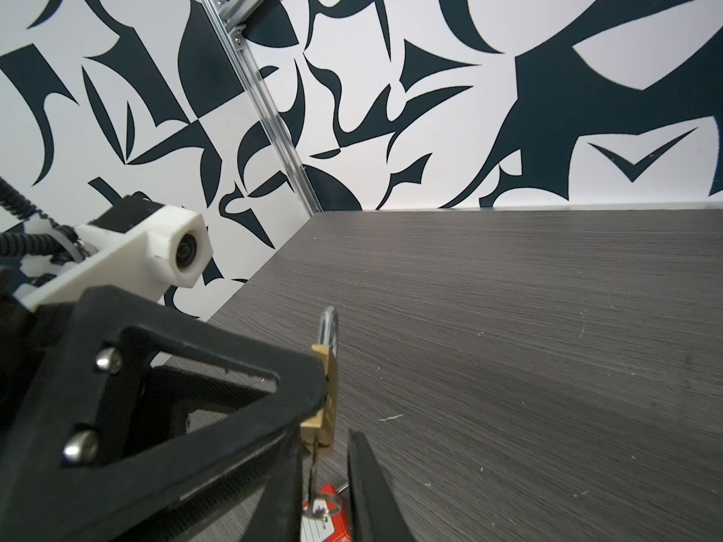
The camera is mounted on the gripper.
> Depth comparison between the surface at x=628, y=468 and the surface at x=339, y=174: which is farther?
The surface at x=339, y=174
> Could you estimate how far the surface at x=472, y=256 is from the camera? In centimetres, please.
About 43 cm
> Depth reading at the surface at x=476, y=332? In centimetres, please.
About 34 cm
> The surface at x=481, y=364 and the surface at x=631, y=453: which one is nearer to the camera?
The surface at x=631, y=453
> Compute the depth of the surface at x=665, y=337 in camera coordinates. In centimetres, please.
About 27 cm
> I want to know how far the surface at x=472, y=256 is from the surface at x=665, y=337. In centimetres, please.
About 19 cm
> how far between the surface at x=628, y=468 and the surface at x=339, y=174
In centimetres, please.
About 62 cm
